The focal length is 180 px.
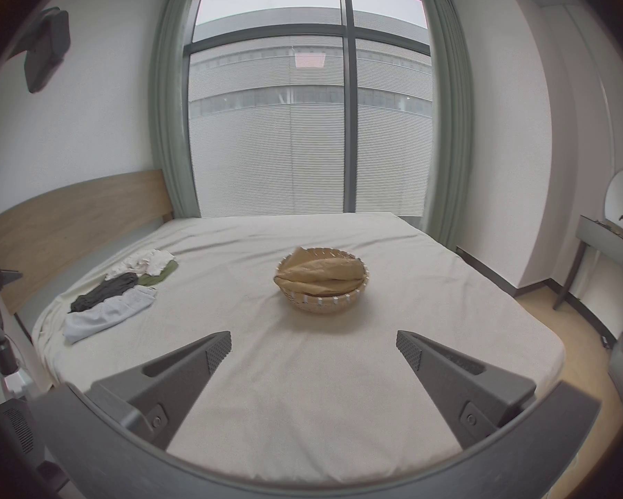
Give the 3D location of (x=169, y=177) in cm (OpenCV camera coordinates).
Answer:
(-121.6, -60.7, 120.8)

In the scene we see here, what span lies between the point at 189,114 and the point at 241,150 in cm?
64.1

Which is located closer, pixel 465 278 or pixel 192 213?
pixel 465 278

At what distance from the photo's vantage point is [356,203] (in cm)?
145.0

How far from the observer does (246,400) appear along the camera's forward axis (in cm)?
25.9

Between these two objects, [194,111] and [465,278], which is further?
[194,111]

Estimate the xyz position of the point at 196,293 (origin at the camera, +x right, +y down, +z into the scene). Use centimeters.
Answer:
(-38.8, 15.0, 53.4)

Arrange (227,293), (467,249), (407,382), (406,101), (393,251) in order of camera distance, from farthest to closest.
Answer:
1. (467,249)
2. (406,101)
3. (393,251)
4. (227,293)
5. (407,382)

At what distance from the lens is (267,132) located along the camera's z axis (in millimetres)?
1277

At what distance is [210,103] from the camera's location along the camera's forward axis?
113.0 cm

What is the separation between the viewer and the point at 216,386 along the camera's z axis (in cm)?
27.6

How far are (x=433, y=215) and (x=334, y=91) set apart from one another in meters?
1.347

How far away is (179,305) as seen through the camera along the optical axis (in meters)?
0.481

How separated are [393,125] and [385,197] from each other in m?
0.613

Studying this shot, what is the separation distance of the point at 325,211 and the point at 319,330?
1271mm

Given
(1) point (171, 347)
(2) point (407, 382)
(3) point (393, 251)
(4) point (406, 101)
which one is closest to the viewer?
(2) point (407, 382)

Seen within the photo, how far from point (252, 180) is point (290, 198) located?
0.364 m

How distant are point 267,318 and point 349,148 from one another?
1340 mm

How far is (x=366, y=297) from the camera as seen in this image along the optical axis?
50.8 cm

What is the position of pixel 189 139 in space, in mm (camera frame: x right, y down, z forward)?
(-1080, -952, 1225)

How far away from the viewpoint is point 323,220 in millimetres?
1247

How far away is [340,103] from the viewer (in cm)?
121.1

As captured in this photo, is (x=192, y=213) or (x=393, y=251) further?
(x=192, y=213)
